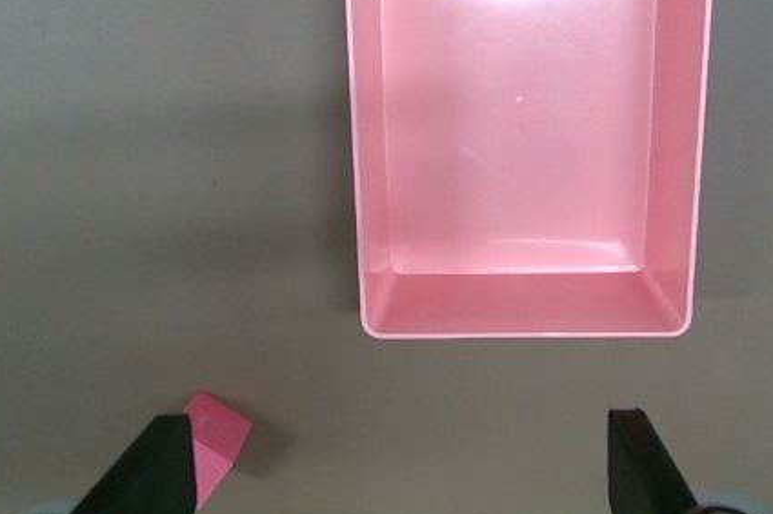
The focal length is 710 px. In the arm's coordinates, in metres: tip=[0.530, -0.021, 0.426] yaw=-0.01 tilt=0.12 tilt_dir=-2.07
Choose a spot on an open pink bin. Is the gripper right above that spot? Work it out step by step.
Open pink bin: pixel (695, 108)
Where the gripper would land: (458, 122)
Error right in the image ≈ 0.165 m
Error up in the image ≈ 0.024 m
Image right, in the arm's axes = (cos(yaw), sin(yaw)) = (cos(-0.01), sin(-0.01)) = (1.000, -0.010)
Image up, in the arm's axes = (-sin(yaw), cos(yaw)) = (0.010, 1.000)
Move = error right · image right + error up · image up = 0.165 · (1.000, -0.010) + 0.024 · (0.010, 1.000) = (0.165, 0.022) m
Target = tip + move = (0.530, -0.021) + (0.165, 0.022) = (0.695, 0.001) m
Distance to move = √(0.165² + 0.022²) = 0.166 m
Lined up (within 0.02 m)? 0.166 ≥ 0.02, so no
